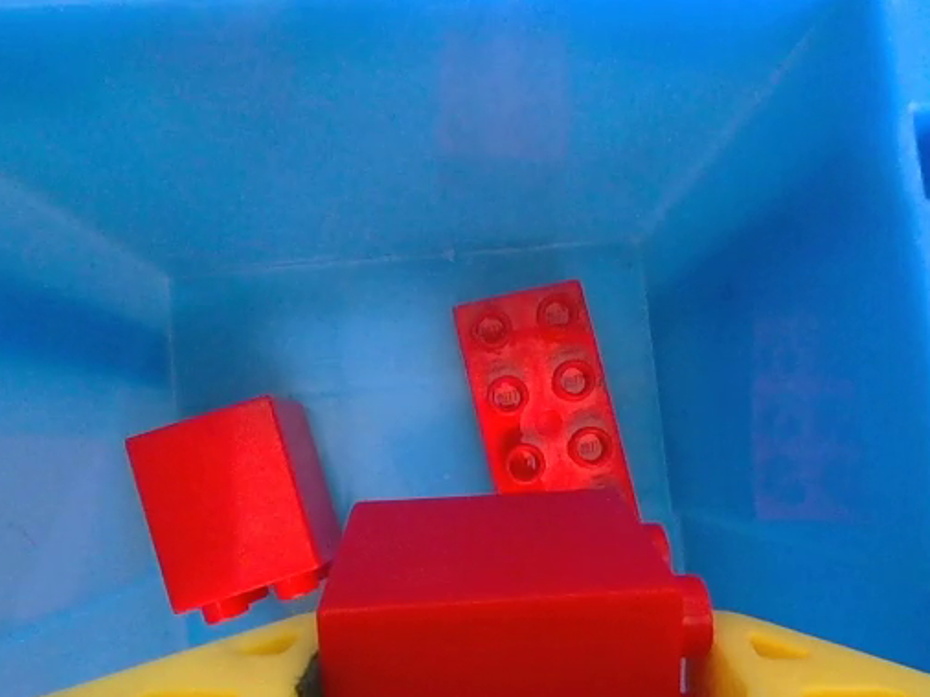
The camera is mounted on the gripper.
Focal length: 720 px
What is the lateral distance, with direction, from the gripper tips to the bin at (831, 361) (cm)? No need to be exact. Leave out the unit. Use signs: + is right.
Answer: 5
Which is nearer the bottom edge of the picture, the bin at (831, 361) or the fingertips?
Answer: the fingertips
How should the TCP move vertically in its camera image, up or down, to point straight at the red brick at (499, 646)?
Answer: up
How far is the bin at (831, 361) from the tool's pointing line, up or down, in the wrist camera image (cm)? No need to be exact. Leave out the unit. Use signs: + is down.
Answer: -3
